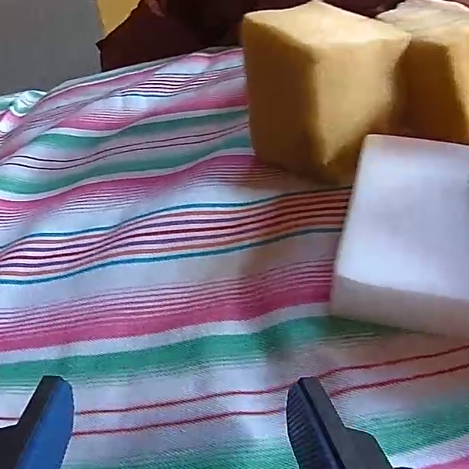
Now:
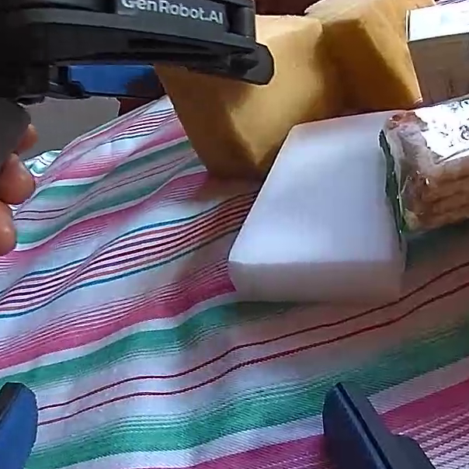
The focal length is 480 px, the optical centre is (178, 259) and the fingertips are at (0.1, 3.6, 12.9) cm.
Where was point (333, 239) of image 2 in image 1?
[440, 273]
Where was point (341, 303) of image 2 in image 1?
[434, 335]
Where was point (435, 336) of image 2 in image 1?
out of view
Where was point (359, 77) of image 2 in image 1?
[424, 100]
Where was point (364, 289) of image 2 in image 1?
[463, 326]
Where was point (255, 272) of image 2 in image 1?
[360, 290]
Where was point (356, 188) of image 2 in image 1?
[452, 222]
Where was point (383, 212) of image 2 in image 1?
out of view
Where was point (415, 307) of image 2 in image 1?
out of view
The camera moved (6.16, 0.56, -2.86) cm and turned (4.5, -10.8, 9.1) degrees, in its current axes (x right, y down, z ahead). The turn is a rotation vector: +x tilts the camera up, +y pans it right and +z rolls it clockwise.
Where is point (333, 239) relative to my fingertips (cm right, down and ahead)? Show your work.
Match in image 1: (440, 273)
Lens distortion: too large to triangulate
Depth: about 14.8 cm
Right of the camera = (x - centre x) * depth / focal length = (333 - 178) * 14.8 / 480 = 4.8 cm
Down from the camera = (y - centre y) * depth / focal length = (239 - 259) * 14.8 / 480 = -0.6 cm
From the fingertips = (right, down, depth) - fingertips = (4.8, -0.6, 14.8) - (0.1, 3.6, 12.9) = (4.7, -4.2, 1.9) cm
If I closed now, would that point be between the fingertips? no
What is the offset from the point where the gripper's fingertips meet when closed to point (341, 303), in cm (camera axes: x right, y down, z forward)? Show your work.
Match in image 1: (434, 335)
Lens distortion: too large to triangulate
Depth: about 14.9 cm
Right of the camera: about 5.3 cm
Down from the camera: about 1.4 cm
From the fingertips = (right, down, depth) - fingertips = (5.3, 1.4, 14.9) - (0.1, 3.6, 12.9) = (5.2, -2.2, 2.0) cm
If I closed now, would that point be between the fingertips? no
